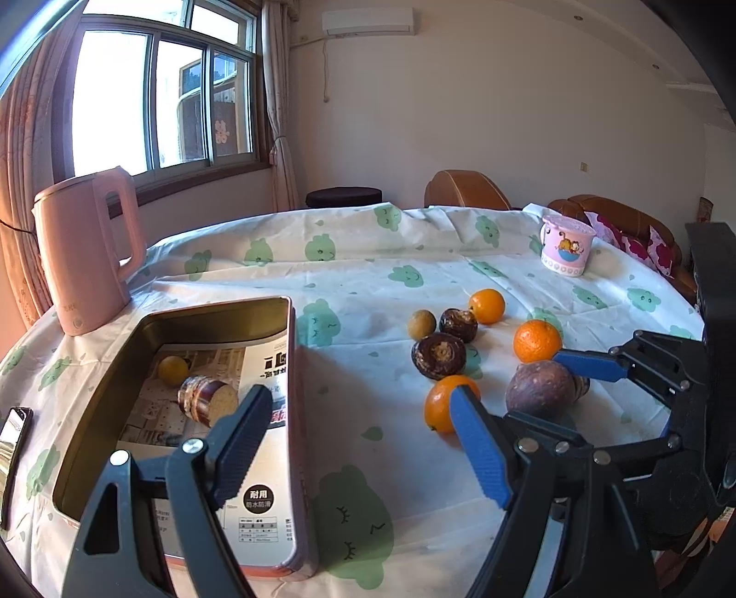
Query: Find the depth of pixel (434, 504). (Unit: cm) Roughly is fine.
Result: 12 centimetres.
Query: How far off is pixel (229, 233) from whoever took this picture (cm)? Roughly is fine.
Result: 39 centimetres.
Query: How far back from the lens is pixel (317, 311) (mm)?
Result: 285 millimetres.
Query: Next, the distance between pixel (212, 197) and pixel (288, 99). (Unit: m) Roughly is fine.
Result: 1.23 metres.
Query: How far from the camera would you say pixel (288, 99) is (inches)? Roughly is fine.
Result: 72 inches.
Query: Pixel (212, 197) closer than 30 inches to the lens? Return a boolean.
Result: False
